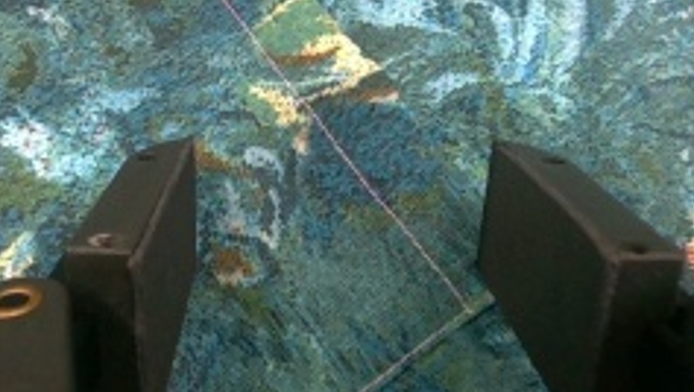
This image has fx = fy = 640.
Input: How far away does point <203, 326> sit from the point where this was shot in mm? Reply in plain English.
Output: Looking through the camera, point <203, 326> is about 90mm away.
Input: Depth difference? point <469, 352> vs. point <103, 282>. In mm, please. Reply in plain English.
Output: Measured from the camera, point <469, 352> sits behind point <103, 282> by 27mm.
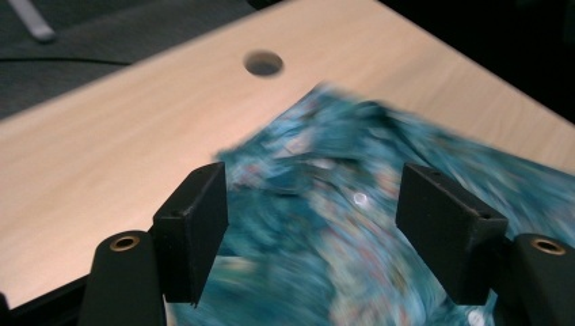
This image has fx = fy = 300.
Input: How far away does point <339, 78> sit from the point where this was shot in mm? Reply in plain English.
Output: Looking through the camera, point <339, 78> is about 375mm away.
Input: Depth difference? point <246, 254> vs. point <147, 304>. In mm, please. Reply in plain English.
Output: Measured from the camera, point <246, 254> sits behind point <147, 304> by 198mm.
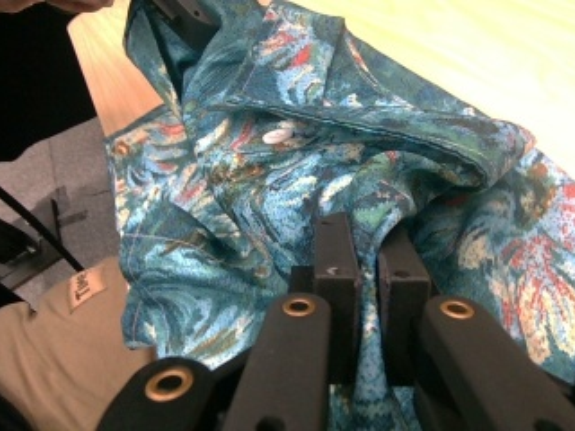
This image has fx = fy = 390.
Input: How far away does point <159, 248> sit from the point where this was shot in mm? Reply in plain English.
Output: Looking through the camera, point <159, 248> is about 175mm away.
